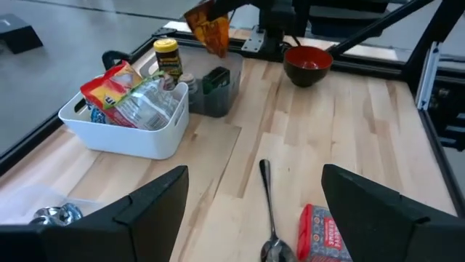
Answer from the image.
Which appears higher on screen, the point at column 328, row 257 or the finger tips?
In the shot, the finger tips appear higher than the point at column 328, row 257.
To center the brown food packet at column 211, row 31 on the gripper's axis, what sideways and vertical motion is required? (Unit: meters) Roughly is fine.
Move the gripper 0.05 meters to the left and 0.08 meters up.
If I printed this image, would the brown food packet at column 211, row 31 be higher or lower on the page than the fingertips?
In the image, the brown food packet at column 211, row 31 appears higher than the fingertips.
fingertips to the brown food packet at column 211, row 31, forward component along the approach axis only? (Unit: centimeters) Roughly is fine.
Still 36 centimeters.
